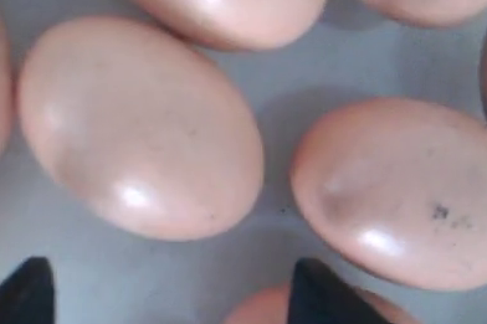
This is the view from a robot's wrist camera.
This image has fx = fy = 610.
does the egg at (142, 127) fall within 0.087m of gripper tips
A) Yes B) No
A
